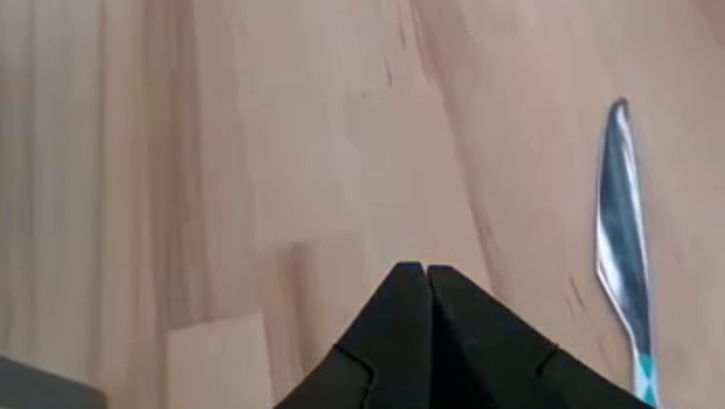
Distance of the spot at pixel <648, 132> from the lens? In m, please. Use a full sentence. The spot at pixel <648, 132> has a depth from the camera of 0.280 meters.
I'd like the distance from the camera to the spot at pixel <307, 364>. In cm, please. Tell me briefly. The spot at pixel <307, 364> sits 26.4 centimeters from the camera.
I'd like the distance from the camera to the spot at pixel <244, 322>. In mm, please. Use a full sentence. The distance between the lens and the spot at pixel <244, 322> is 274 millimeters.
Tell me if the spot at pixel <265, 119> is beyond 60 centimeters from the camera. No.
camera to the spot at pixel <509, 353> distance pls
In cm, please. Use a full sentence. The spot at pixel <509, 353> appears at a camera distance of 7.4 centimeters.
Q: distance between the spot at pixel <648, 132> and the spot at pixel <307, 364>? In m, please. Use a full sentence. The spot at pixel <648, 132> and the spot at pixel <307, 364> sit about 0.169 meters from each other.
